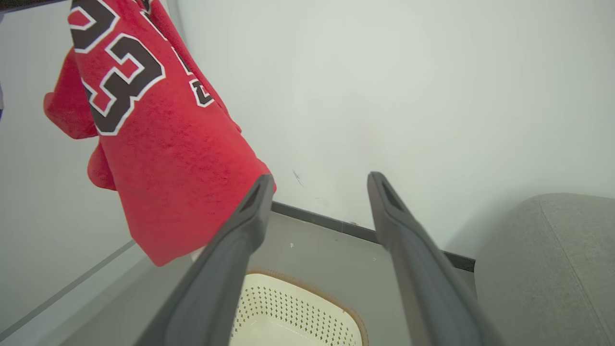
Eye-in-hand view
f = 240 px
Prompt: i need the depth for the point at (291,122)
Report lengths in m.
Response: Looks like 0.656 m.

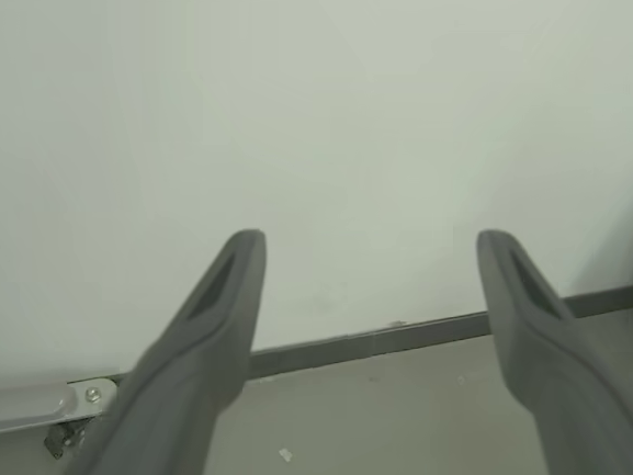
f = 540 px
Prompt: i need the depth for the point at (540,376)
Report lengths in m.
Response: Looks like 0.082 m.

